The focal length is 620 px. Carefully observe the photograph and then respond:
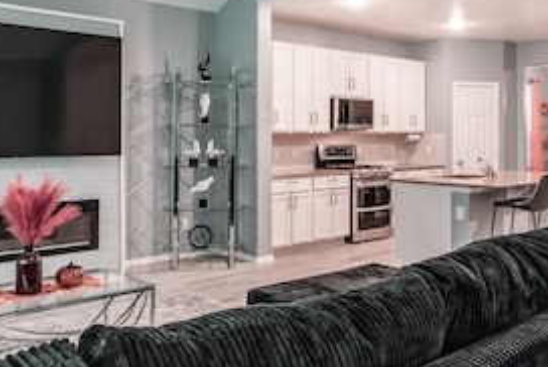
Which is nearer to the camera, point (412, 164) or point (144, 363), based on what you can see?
point (144, 363)

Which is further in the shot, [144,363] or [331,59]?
[331,59]

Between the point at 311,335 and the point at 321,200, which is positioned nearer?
the point at 311,335

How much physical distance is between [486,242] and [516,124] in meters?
7.90

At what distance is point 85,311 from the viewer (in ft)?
14.0

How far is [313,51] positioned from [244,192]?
187 cm

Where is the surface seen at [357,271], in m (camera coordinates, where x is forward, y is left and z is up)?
(3.58, -0.46, -0.48)

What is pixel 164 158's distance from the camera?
6.15m

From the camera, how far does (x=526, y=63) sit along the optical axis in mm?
9089

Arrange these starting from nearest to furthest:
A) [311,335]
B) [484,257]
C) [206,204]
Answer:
[311,335] < [484,257] < [206,204]

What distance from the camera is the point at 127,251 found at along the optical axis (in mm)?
5918

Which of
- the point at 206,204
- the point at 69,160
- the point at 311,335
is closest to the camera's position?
the point at 311,335

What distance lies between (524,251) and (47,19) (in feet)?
14.5

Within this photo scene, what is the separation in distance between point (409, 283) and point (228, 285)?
393 cm

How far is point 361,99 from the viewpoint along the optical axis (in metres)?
7.52

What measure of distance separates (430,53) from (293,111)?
9.51 feet

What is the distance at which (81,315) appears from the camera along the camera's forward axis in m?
4.21

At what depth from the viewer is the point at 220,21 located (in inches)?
256

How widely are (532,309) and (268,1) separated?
4902mm

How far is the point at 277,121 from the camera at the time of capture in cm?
669

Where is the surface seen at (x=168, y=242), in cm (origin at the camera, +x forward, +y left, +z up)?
(626, 106, -58)

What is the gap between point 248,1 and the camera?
6.15 metres

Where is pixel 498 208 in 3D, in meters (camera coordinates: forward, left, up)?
(5.91, -2.06, -0.21)
